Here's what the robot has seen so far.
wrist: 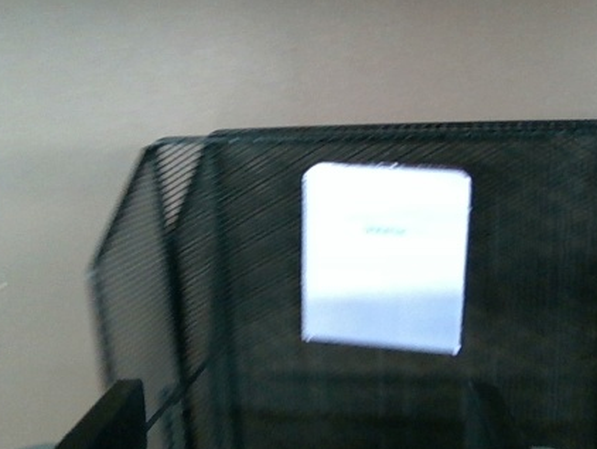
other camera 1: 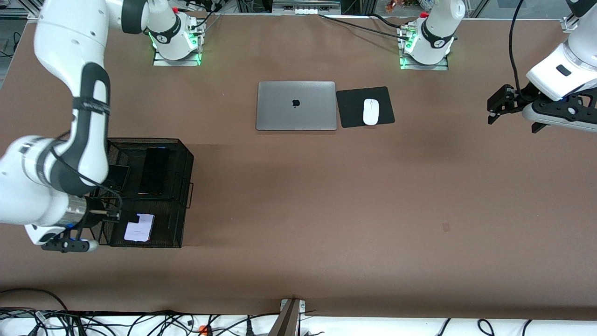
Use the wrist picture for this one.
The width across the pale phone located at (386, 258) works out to 7.5 centimeters.
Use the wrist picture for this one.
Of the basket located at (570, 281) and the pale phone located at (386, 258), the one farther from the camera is the basket.
